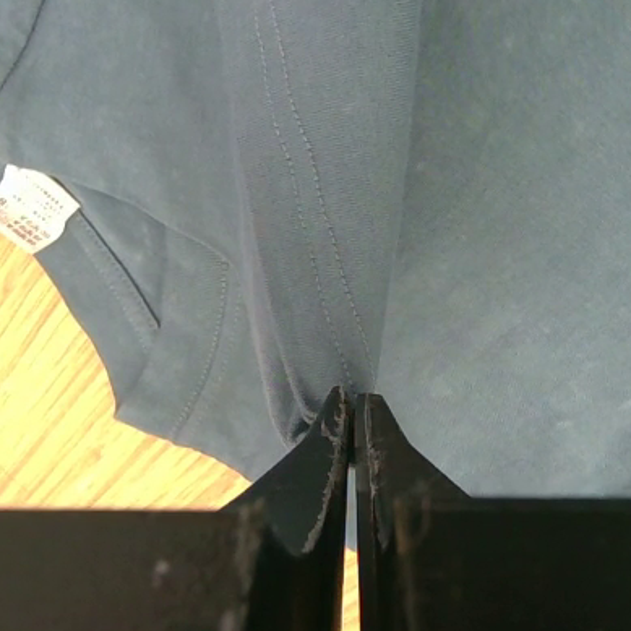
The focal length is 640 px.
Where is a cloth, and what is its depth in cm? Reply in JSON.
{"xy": [544, 187], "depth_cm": 18.4}
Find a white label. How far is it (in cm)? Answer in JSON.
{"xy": [30, 208], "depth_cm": 22.6}
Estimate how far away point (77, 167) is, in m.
0.214
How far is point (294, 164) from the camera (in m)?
0.189
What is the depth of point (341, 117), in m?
0.183
